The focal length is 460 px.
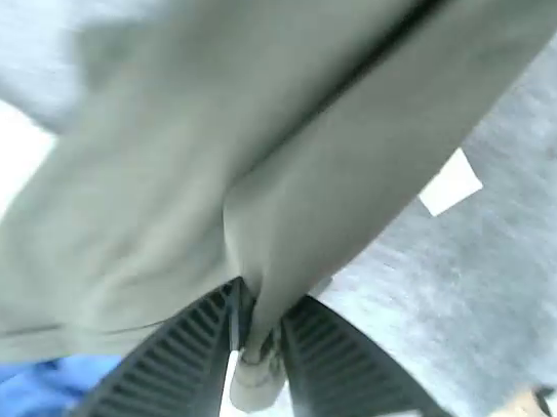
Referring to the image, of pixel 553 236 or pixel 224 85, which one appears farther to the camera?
pixel 553 236

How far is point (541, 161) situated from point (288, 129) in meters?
0.121

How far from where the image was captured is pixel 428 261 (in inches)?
9.07

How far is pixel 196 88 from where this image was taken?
176mm

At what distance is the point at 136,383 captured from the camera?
78 millimetres

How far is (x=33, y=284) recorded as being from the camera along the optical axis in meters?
0.203

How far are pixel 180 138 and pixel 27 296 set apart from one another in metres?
0.100

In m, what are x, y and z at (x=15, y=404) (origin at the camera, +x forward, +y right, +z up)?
(0.264, -0.149, -0.111)

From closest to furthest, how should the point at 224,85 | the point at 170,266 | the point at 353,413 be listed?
the point at 353,413, the point at 224,85, the point at 170,266

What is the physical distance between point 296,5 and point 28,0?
134mm

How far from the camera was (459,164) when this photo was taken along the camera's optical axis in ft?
0.704

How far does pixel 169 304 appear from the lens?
0.657 ft

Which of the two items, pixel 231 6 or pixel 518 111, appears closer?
pixel 231 6

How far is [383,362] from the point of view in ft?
0.273

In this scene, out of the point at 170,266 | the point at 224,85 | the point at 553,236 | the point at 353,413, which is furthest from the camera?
the point at 553,236

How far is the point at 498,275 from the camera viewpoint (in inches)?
8.97

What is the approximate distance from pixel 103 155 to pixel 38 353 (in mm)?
102

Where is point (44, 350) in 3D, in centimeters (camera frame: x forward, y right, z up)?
(21.4, -10.7, -6.5)

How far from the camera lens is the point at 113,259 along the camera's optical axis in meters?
0.196

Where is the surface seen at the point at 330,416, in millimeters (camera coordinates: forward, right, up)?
(73, 8, -33)

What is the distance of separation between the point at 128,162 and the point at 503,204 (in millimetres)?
170

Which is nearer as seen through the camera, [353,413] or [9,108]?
[353,413]

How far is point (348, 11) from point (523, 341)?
18.6 cm
